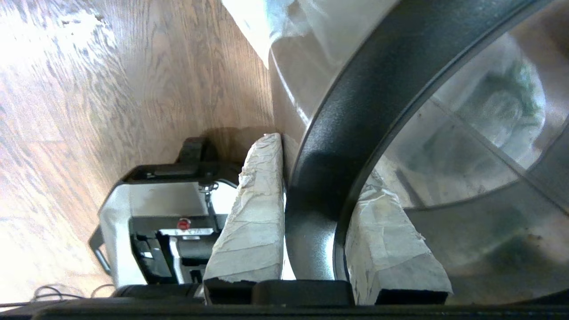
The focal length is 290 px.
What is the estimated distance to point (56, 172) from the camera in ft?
3.01

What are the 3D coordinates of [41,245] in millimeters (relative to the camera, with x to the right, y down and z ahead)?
(-934, 319, 1089)

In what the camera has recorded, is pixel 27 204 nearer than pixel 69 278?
Yes

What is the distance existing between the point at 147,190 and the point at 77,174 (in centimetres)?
48.3

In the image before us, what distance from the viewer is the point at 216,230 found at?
649 millimetres

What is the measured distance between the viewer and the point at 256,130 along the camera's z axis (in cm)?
81.5

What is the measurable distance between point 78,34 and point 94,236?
1.673 feet

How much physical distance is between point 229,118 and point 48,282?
3.778ft

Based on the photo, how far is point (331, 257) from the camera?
0.360ft

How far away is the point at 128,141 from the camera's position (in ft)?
2.81

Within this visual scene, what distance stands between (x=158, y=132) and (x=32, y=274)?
3.120 feet

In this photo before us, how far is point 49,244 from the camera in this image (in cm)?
108.6

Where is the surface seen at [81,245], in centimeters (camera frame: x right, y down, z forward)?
(-78.8, 32.3, 109.7)

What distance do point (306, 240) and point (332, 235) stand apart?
0.01 m

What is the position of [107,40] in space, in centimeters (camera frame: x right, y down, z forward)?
(-44.1, -30.2, 70.5)

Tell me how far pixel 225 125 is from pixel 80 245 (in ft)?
2.63

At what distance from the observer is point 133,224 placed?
2.199ft

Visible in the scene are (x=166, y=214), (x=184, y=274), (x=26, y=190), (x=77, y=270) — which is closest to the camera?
(x=166, y=214)

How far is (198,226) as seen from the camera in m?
0.65

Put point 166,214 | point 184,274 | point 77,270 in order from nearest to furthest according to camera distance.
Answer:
1. point 166,214
2. point 184,274
3. point 77,270

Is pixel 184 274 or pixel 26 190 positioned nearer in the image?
pixel 184 274

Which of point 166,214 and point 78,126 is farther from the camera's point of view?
point 78,126

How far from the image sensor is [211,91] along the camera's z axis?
76.4cm
